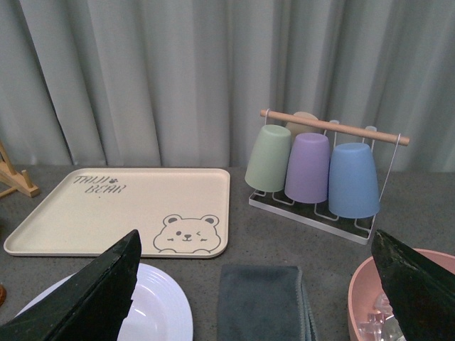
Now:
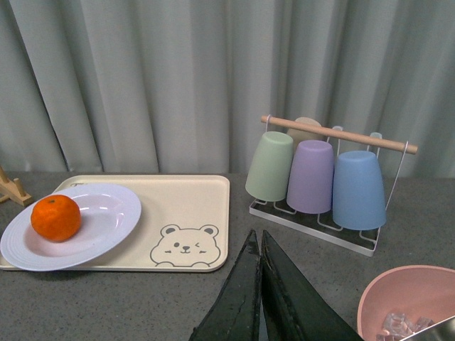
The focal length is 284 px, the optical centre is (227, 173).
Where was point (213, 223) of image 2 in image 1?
[214, 213]
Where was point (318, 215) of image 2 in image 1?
[314, 205]
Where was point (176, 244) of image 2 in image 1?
[178, 233]
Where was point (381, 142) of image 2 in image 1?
[375, 134]
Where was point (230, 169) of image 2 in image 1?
[231, 162]
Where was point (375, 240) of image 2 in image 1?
[370, 229]
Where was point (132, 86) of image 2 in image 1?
[136, 81]
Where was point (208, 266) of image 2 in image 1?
[209, 253]
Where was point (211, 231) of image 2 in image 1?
[212, 221]
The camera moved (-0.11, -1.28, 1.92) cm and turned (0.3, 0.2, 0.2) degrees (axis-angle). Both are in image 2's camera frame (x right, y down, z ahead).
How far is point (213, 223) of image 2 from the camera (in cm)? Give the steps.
Same point in image 1: (214, 213)
Lens distortion: small
With the camera's turn undone = (214, 213) rotated by (-0.3, -0.2, -0.2) degrees = (213, 215)
Disparity in y = 215 − 223 = -8 px, too small to triangulate
Depth ≈ 53.0 cm
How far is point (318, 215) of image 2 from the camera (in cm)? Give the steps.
Same point in image 1: (314, 205)
Lens distortion: small
With the camera's turn undone = (314, 205) rotated by (-0.3, -0.2, -0.2) degrees = (313, 206)
Disparity in y = 206 − 215 = -9 px, too small to triangulate
Depth ≈ 50.7 cm
